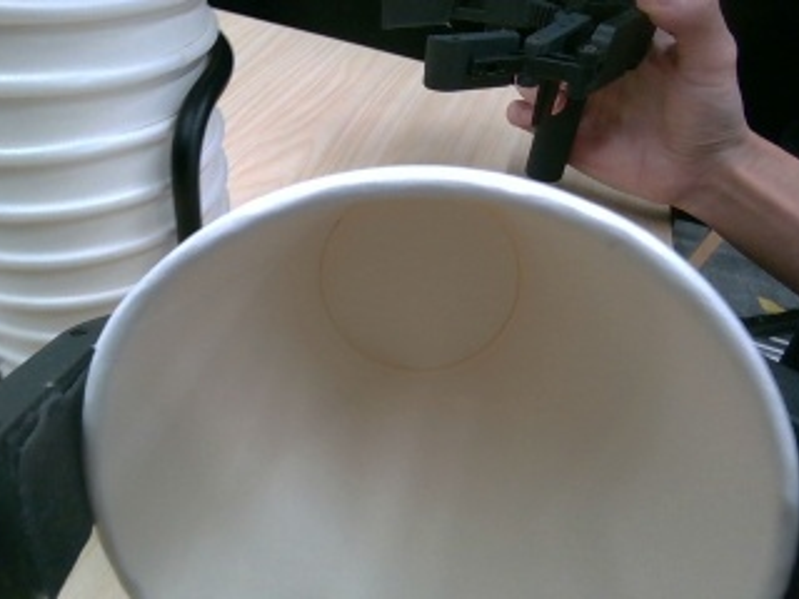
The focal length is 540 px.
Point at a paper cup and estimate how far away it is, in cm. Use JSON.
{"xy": [538, 462], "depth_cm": 9.0}
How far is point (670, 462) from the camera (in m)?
0.07
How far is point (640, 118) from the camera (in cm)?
30.9
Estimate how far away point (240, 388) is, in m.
0.09
